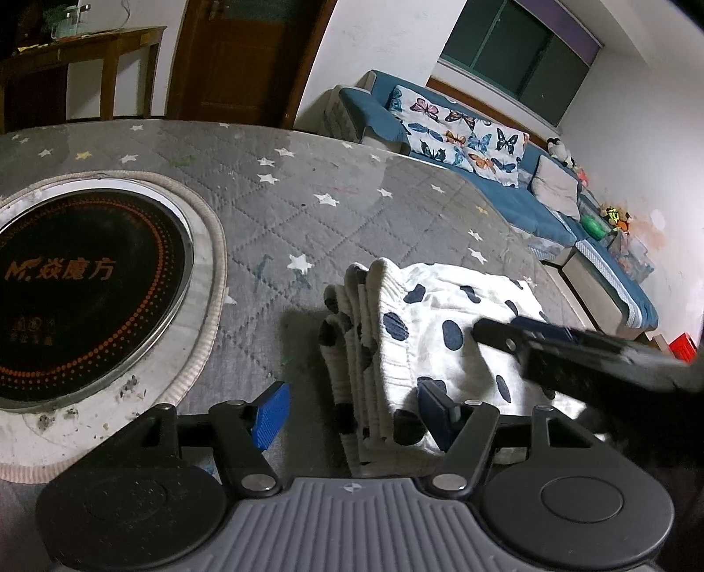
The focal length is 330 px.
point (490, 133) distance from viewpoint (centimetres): 189.5
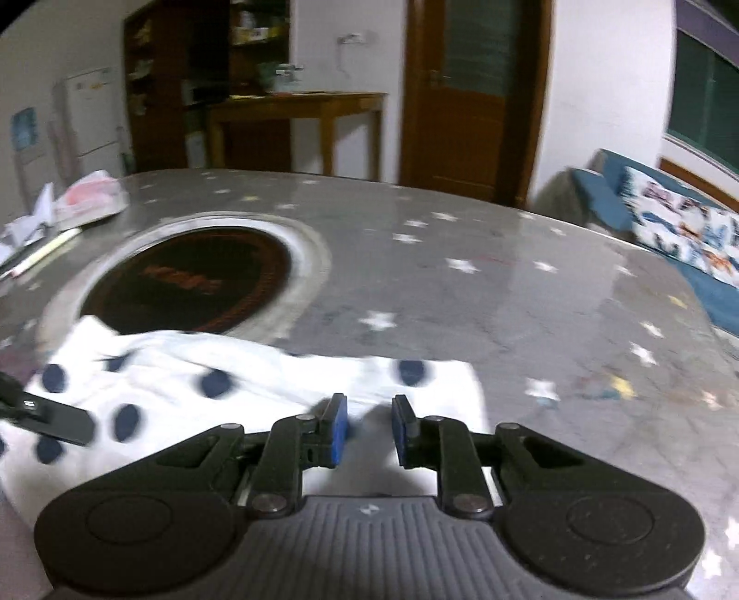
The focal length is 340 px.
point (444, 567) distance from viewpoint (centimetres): 4.1
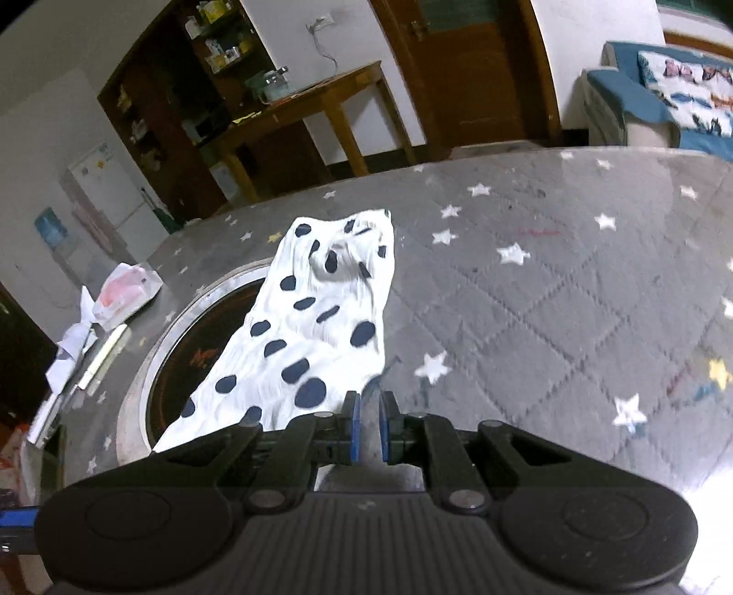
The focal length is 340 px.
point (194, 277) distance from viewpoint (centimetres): 48.8
